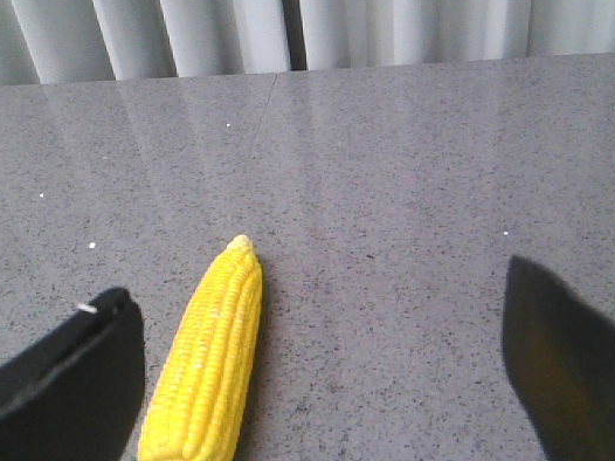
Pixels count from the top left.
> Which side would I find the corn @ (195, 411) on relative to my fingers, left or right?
left
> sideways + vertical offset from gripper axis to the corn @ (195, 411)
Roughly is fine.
left: 0.06 meters and down: 0.14 meters
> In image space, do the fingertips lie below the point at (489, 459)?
no
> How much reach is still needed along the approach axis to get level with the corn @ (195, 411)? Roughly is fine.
approx. 0.13 meters
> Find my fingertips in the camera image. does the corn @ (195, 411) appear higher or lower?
lower
